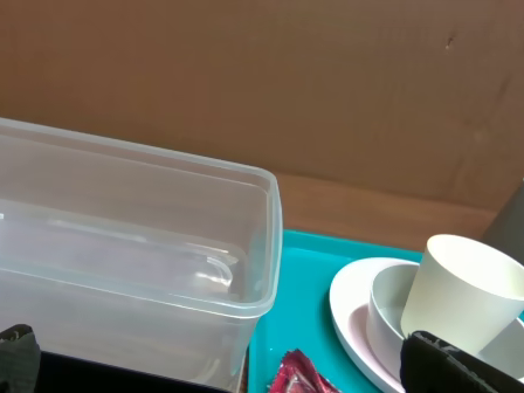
Which side of the gripper, from the camera's view, would a correct description put the cup at (x=467, y=294) on, right or left?
right

If we want the cup at (x=467, y=294) and the red wrapper at (x=315, y=392) less likely to touch, which way should the red wrapper at (x=315, y=392) be nudged sideways in the picture, left or right?
left

